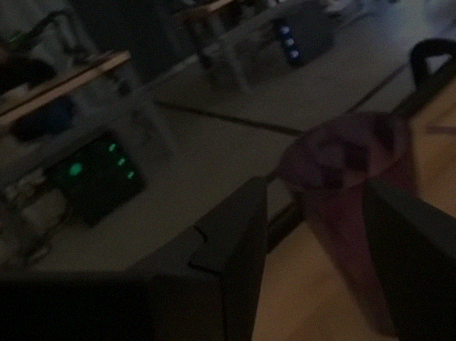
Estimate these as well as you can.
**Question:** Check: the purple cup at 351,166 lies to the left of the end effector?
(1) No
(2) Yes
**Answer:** (1)

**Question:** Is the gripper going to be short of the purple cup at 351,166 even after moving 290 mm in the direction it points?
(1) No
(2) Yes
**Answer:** (1)

